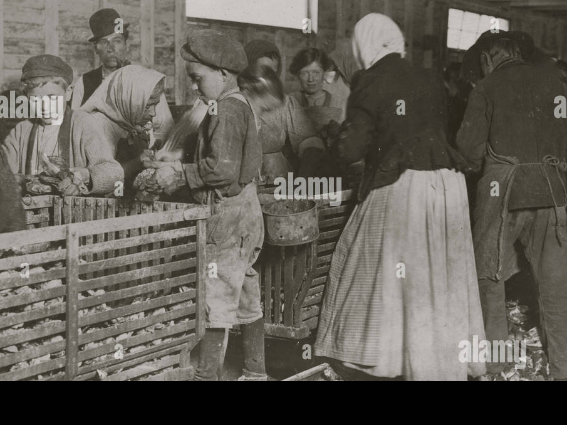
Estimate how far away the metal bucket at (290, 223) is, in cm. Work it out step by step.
Endpoints: (264, 222), (318, 222)
Actual size ≈ 29.3 cm
Apparent size = 318 - 264 = 54 px
Focal length ≈ 790 px
Depth = focal length * actual size / apparent size = 790 * 29.3 / 54 = 428.6 cm
